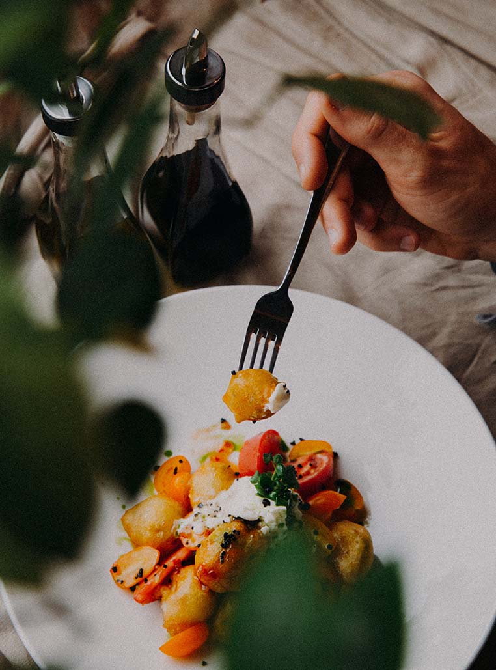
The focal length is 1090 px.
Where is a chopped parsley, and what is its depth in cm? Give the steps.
Location: (278, 484)
Edges: (263, 454), (293, 519)
Size in the image = sqrt((293 - 263)**2 + (519 - 454)**2) = 72 px
True size ~ 3.9 cm
Depth = focal length * true size / size in the image = 1090 * 3.9 / 72 = 59.0 cm
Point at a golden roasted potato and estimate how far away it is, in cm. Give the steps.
Location: (228, 555)
Edges: (205, 583), (250, 528)
Size in the image = sqrt((250 - 205)**2 + (583 - 528)**2) = 71 px
True size ~ 3.7 cm
Depth = focal length * true size / size in the image = 1090 * 3.7 / 71 = 56.8 cm
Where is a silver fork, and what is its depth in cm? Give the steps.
Location: (280, 299)
Edges: (252, 366), (342, 139)
Size in the image = sqrt((342 - 252)**2 + (366 - 139)**2) = 244 px
True size ~ 13.6 cm
Depth = focal length * true size / size in the image = 1090 * 13.6 / 244 = 60.8 cm
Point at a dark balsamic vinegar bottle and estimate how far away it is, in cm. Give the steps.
Location: (195, 177)
Edges: (191, 34), (197, 283)
Size in the image = sqrt((197 - 191)**2 + (283 - 34)**2) = 249 px
True size ~ 14.9 cm
Depth = focal length * true size / size in the image = 1090 * 14.9 / 249 = 65.2 cm
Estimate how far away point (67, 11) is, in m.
0.279
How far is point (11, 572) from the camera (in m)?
0.284
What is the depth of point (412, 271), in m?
0.724
